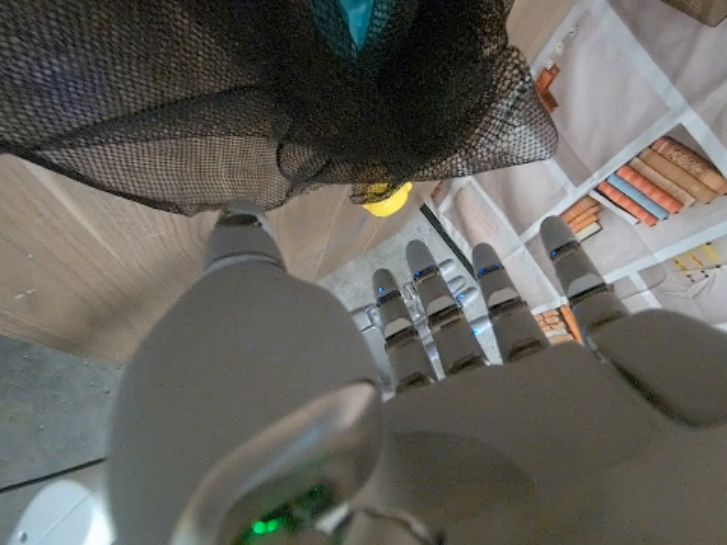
farther target (the netting at pixel (226, 91), the surface at (18, 106)): netting at pixel (226, 91)
depth of the surface at (561, 74) (millimeters): 515
range the netting at pixel (226, 91) to the surface at (120, 258) (millimeters): 192
the surface at (194, 264) camera distance (millimeters): 443
proximity winner the surface at (120, 258) vs the surface at (614, 20): surface at (120, 258)
